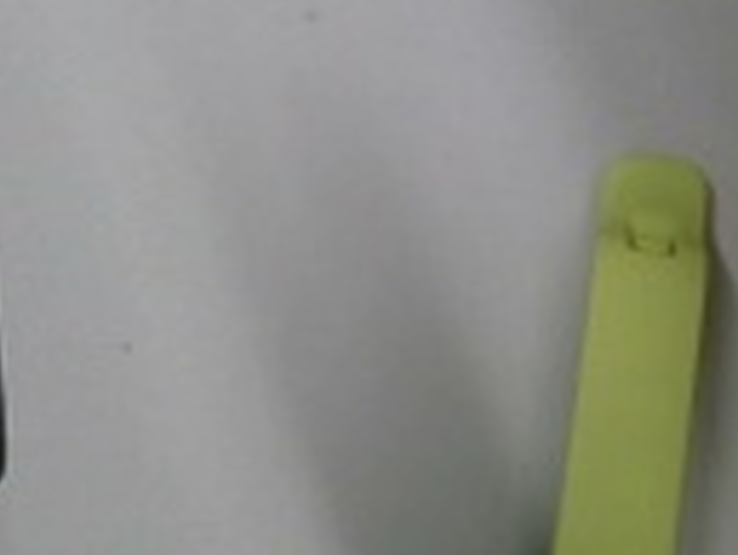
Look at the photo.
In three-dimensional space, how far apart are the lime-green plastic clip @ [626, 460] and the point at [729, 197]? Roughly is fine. 4 centimeters.
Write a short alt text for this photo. A blurry close-up of a yellow-green plastic object lying on a plain pale grey surface.
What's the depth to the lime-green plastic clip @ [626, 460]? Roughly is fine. 14 centimeters.
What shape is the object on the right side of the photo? It is a long, narrow strip with a rounded end.
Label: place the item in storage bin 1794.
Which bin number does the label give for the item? Bin 1794
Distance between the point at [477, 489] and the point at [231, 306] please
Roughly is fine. 4 centimeters.
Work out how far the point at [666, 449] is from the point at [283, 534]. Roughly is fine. 5 centimeters.
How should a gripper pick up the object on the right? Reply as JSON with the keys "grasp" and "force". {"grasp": "close the jaws across its two long sides", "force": "gentle"}
